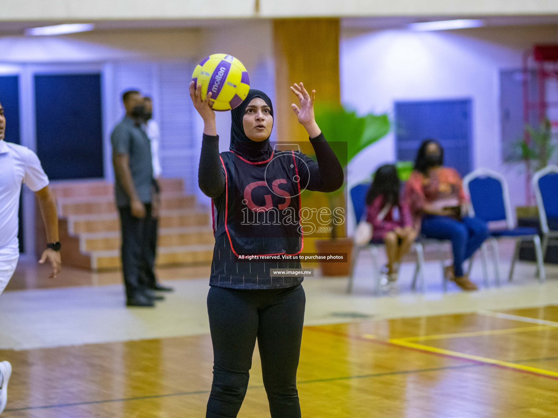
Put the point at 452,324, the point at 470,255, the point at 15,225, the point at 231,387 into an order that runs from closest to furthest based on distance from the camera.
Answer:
1. the point at 231,387
2. the point at 15,225
3. the point at 452,324
4. the point at 470,255

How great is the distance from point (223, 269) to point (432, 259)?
14.9 meters

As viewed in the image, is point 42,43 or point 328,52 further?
point 42,43

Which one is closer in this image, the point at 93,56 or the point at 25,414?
the point at 25,414

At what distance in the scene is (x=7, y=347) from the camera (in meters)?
10.8

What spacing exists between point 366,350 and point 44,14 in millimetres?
6868

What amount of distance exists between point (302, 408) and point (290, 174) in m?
2.32

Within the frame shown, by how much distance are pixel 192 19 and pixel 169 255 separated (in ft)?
11.3

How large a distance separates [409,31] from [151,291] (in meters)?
10.5

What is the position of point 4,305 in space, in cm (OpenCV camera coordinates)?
(-254, 89, 1449)

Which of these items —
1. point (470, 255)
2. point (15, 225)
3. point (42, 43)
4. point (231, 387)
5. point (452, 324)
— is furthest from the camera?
point (42, 43)

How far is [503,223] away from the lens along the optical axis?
24.3 metres

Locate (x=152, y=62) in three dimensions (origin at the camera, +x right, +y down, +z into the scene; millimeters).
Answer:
(-1890, -2186, 23312)

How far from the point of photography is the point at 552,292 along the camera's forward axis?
574 inches

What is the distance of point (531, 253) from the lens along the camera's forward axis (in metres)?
18.7

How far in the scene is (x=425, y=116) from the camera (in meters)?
24.1

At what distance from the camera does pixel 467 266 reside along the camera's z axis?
1814 cm

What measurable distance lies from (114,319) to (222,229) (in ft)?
24.1

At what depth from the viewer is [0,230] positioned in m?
7.30

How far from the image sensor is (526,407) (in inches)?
296

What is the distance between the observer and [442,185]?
14965 millimetres

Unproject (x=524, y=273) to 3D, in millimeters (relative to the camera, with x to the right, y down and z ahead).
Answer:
(2686, 708, 17059)

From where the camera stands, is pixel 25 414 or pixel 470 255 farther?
pixel 470 255
